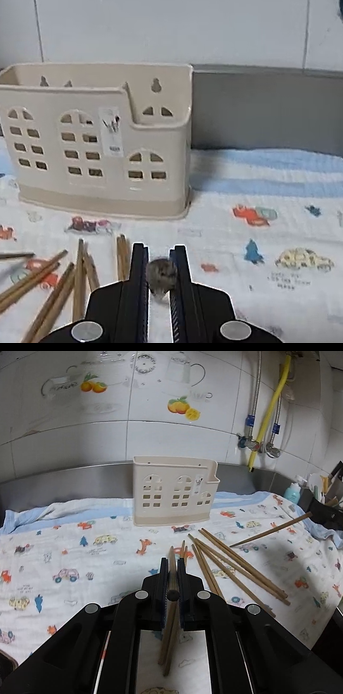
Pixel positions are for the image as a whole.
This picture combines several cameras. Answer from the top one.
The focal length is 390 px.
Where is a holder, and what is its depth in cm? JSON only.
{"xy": [91, 145], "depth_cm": 36.2}
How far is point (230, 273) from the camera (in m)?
0.328
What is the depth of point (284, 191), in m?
0.424
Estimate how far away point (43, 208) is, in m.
0.418
